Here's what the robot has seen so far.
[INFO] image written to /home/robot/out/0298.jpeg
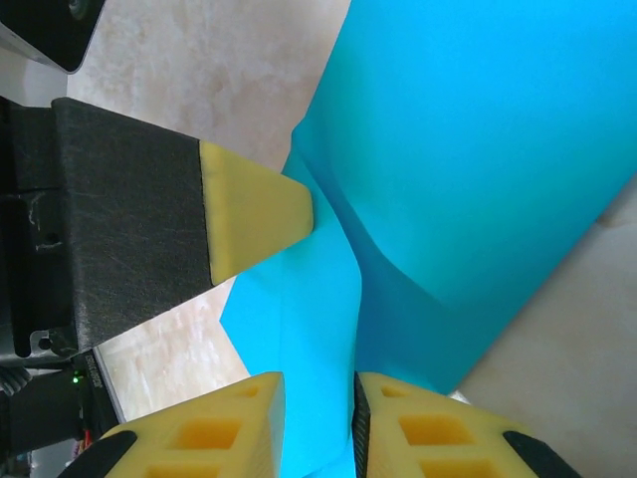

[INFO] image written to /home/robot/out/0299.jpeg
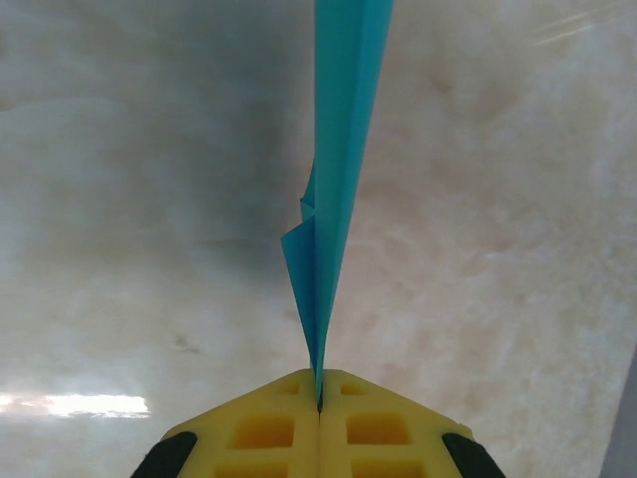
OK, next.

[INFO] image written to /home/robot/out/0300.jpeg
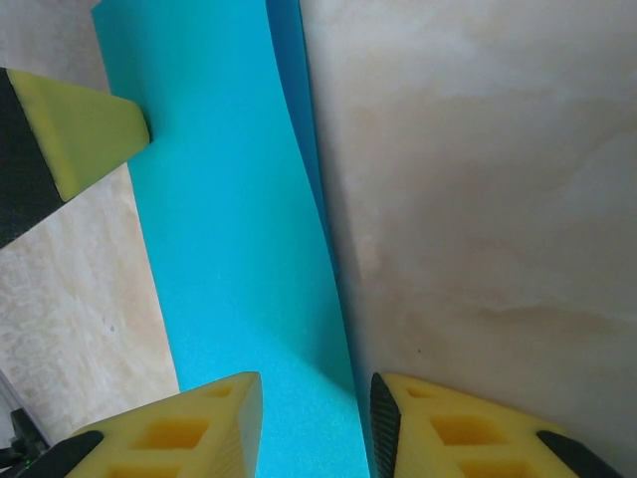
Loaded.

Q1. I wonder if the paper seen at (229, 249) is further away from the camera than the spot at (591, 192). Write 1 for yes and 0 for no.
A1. 1

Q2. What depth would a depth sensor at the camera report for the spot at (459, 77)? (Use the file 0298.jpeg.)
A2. 9.6 cm

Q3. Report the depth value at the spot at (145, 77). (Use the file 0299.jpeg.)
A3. 14.4 cm

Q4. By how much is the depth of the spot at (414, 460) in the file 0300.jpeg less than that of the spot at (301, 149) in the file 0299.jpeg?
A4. 12.0 cm

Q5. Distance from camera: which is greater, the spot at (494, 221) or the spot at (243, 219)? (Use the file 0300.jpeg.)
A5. the spot at (243, 219)

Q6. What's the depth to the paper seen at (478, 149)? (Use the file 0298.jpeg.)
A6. 9.3 cm

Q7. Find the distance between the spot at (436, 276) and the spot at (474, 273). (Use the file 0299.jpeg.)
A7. 3.7 cm

